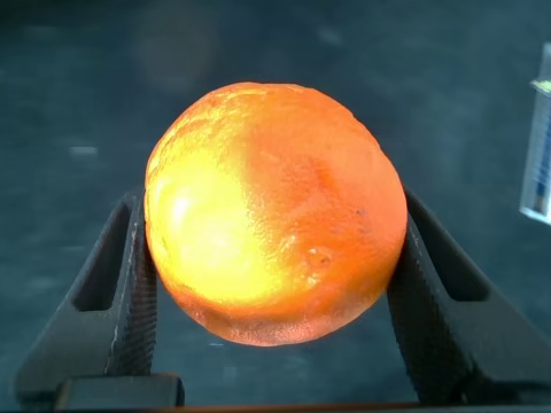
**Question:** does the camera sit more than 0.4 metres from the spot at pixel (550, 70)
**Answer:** no

